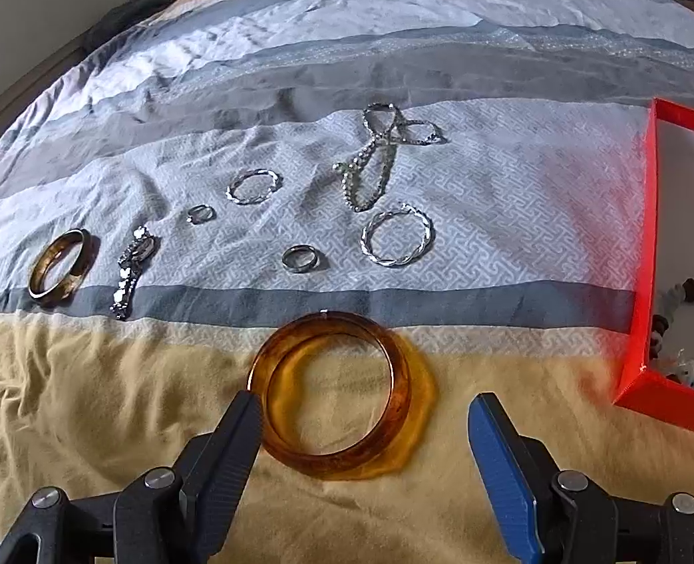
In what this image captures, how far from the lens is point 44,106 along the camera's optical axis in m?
0.74

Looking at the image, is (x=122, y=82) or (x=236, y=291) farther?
(x=122, y=82)

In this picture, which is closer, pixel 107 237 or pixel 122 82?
pixel 107 237

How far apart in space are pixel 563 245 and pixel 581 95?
18.4cm

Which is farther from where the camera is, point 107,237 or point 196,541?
point 107,237

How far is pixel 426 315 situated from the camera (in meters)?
0.19

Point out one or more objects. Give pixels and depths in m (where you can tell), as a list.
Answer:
- silver watch [131, 266]: 0.259 m
- amber bangle [340, 396]
- striped bedspread [423, 39]: 0.424 m

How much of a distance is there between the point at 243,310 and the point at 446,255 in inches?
4.40

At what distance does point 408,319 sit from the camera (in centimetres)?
19.1

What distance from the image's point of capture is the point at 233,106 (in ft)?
1.26

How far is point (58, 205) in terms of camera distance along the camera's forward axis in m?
0.36

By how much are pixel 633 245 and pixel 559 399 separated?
10.4 cm

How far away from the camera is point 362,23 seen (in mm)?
525

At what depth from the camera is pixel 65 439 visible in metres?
0.18

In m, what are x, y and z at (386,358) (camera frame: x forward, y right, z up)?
(0.178, 0.017, -0.034)

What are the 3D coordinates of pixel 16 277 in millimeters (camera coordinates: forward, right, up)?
(299, -318, 7)

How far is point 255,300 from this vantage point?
0.22m

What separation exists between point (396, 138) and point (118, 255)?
0.730 feet
